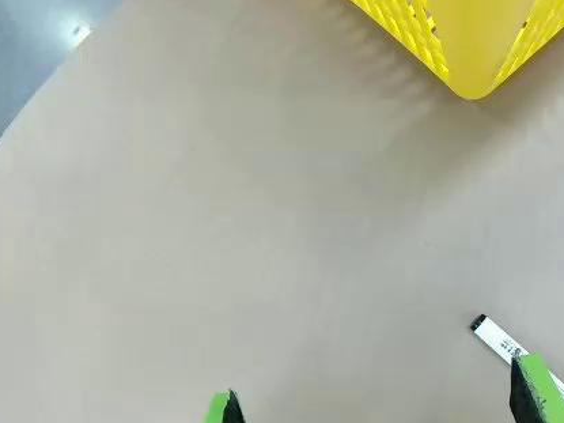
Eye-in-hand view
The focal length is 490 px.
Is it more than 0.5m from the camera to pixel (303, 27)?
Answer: no
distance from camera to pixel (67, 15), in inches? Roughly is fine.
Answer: 63in
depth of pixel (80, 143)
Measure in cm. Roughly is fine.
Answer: 32cm
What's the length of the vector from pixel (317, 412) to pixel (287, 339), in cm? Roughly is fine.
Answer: 4cm
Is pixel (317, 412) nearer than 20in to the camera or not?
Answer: yes
